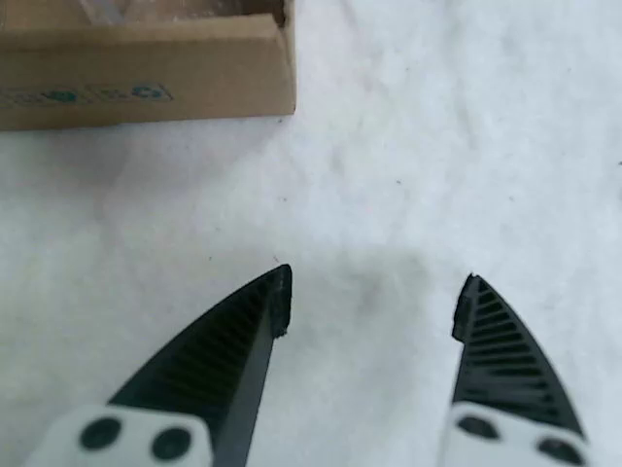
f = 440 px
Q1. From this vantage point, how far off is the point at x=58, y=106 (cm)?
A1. The z-distance from the camera to the point at x=58, y=106 is 14.2 centimeters.

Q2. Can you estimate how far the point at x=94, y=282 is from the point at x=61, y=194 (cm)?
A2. The vector from the point at x=61, y=194 to the point at x=94, y=282 has a length of 3.6 centimeters.

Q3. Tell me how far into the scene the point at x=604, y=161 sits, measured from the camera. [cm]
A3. The camera is separated from the point at x=604, y=161 by 17.1 centimeters.

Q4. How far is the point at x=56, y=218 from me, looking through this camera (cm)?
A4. The z-distance from the camera to the point at x=56, y=218 is 16.6 centimeters.

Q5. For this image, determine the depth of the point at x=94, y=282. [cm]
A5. Seen from the camera, the point at x=94, y=282 lies at a depth of 16.3 centimeters.

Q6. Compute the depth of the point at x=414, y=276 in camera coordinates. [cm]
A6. The scene depth at the point at x=414, y=276 is 16.5 centimeters.

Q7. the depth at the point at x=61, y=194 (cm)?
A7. The z-distance from the camera to the point at x=61, y=194 is 16.7 centimeters.

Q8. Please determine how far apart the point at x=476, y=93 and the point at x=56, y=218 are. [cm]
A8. The direct distance between the point at x=476, y=93 and the point at x=56, y=218 works out to 16.9 centimeters.

